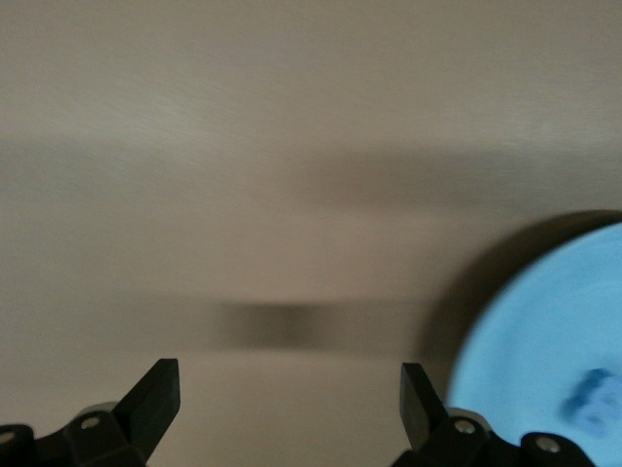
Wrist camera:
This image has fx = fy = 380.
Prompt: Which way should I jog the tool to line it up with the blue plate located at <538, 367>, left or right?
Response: right

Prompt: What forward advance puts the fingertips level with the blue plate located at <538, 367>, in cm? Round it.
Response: ~4 centimetres

